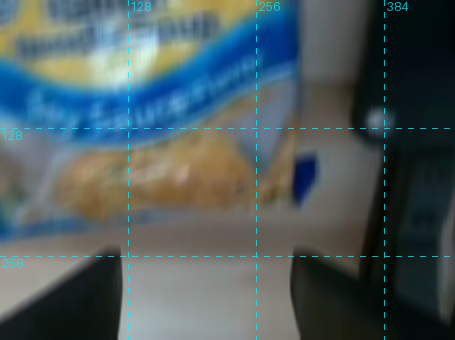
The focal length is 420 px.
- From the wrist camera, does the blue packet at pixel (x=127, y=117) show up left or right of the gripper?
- left
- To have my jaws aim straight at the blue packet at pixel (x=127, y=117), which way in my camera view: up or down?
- up
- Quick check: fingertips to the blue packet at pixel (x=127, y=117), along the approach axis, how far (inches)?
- around 1.7 inches
